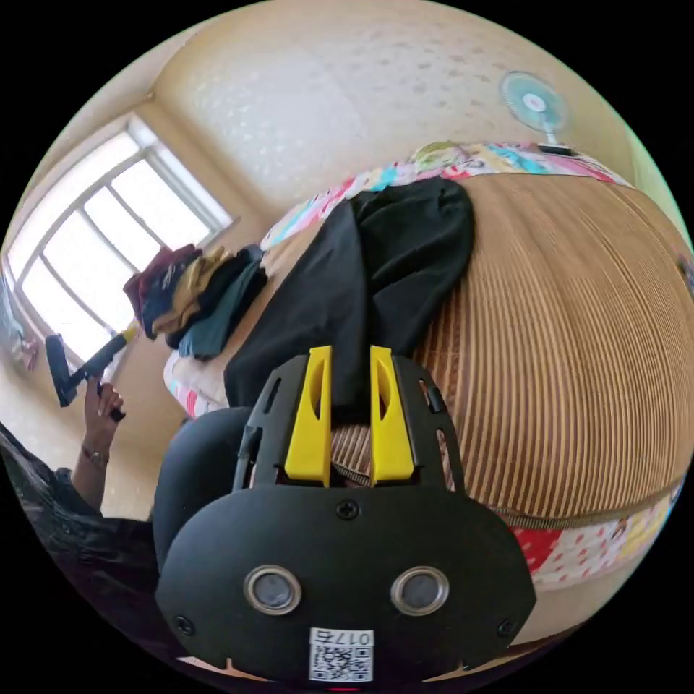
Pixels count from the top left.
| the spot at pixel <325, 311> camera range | 13 in |
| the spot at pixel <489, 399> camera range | 6 in |
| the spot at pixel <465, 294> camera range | 9 in |
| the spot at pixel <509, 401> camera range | 6 in |
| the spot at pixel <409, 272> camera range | 12 in |
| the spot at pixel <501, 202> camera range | 12 in |
